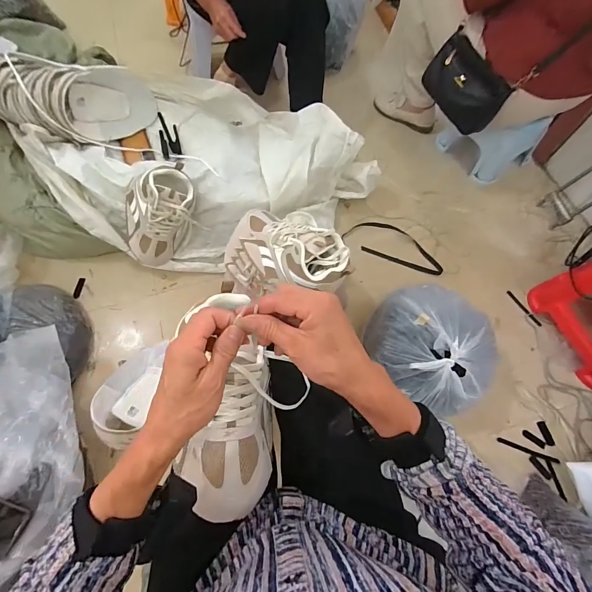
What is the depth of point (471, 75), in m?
0.848
